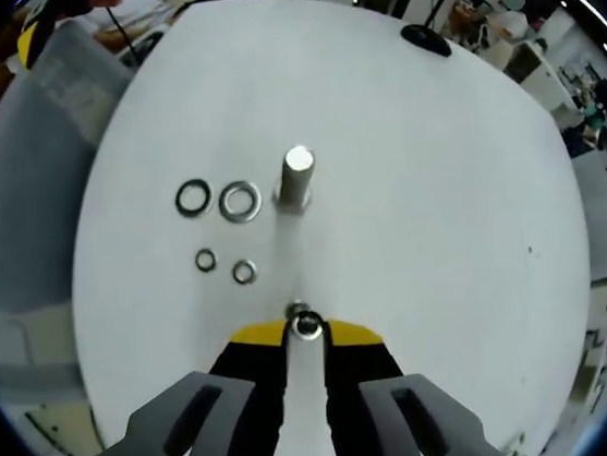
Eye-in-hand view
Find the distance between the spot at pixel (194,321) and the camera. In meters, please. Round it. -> It's about 0.16 m away.
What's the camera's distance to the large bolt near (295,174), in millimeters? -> I'd say 130 mm.
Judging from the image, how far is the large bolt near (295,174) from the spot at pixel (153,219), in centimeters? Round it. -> Roughly 14 cm in a straight line.
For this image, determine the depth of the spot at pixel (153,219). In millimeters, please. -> 172 mm, roughly.
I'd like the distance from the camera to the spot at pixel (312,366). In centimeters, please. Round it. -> Maybe 16 cm.
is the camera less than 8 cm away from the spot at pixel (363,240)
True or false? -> False
